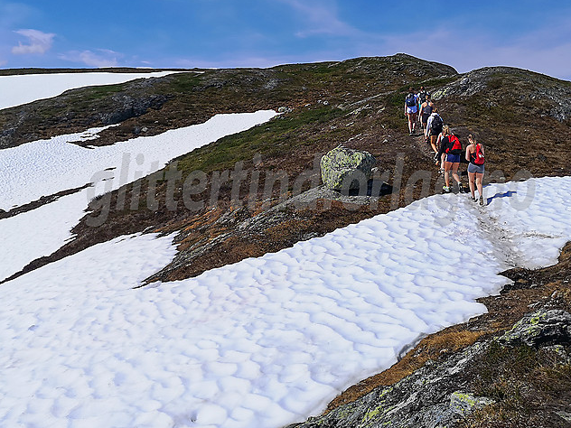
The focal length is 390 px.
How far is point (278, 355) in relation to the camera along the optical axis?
8.24 m

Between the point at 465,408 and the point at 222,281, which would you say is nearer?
the point at 465,408

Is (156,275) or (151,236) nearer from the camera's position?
(156,275)

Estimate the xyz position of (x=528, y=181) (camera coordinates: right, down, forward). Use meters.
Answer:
(11.01, -1.50, 17.12)

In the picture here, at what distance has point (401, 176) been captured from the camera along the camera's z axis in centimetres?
1838

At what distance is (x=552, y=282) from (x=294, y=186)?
43.8 feet

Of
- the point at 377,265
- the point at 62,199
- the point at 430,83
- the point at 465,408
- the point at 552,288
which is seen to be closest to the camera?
the point at 465,408

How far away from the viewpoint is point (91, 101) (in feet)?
206

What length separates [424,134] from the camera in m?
24.0

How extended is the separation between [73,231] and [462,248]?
23.5m

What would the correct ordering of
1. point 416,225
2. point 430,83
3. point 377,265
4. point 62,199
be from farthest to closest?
point 430,83, point 62,199, point 416,225, point 377,265

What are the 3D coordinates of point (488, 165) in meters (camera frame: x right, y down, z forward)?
(10.27, -2.45, 19.17)

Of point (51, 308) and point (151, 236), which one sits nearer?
point (51, 308)

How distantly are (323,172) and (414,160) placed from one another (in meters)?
5.46

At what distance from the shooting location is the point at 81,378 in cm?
902

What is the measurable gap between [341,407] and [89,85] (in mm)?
88873

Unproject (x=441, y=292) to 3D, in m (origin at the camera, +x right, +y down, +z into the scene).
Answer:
(3.84, 1.91, 9.59)

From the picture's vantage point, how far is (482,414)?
4220mm

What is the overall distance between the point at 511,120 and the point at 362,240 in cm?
2042

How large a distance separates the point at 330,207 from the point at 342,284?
5.95m

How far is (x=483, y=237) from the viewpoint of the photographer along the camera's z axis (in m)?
12.8

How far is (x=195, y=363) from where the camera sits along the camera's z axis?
856cm

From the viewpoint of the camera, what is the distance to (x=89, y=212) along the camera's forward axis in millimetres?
29057
